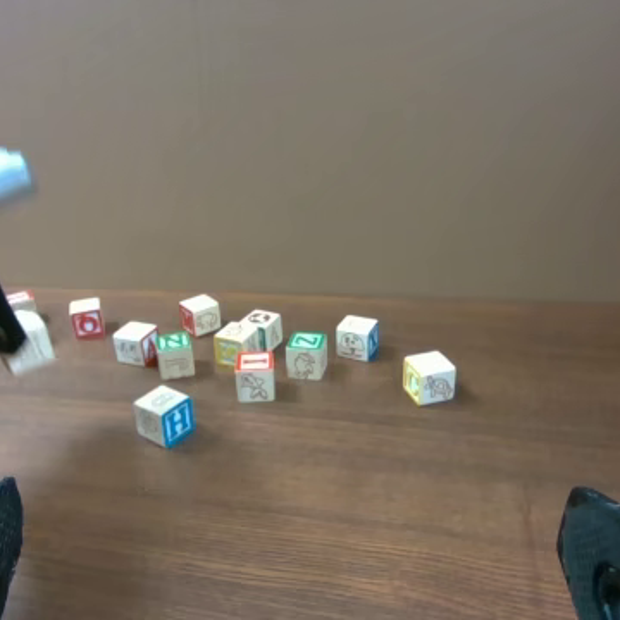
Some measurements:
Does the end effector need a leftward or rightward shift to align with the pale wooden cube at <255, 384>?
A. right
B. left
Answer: B.
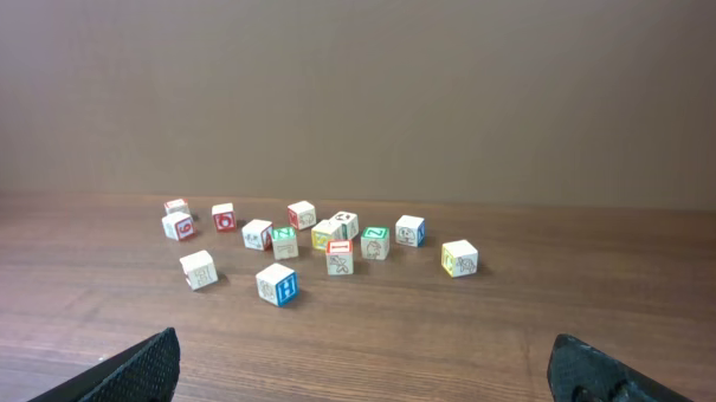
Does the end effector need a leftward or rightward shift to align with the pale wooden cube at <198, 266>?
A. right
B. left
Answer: B.
